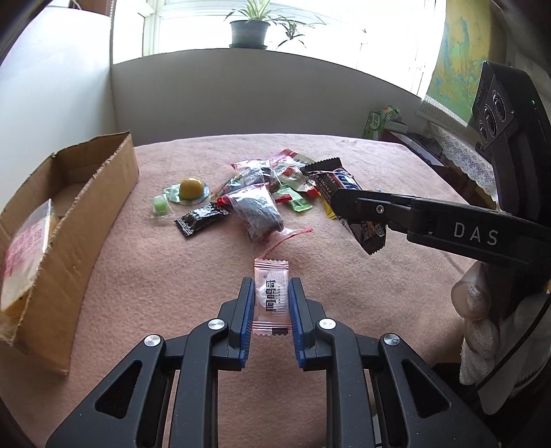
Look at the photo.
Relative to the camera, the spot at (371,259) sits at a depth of 186mm.
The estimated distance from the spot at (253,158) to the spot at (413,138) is 1044mm.
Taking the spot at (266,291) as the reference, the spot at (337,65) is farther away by 540mm.
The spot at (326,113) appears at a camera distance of 817mm.
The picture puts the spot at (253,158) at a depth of 299mm.
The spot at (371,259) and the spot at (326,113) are 842mm apart.
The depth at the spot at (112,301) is 122mm.
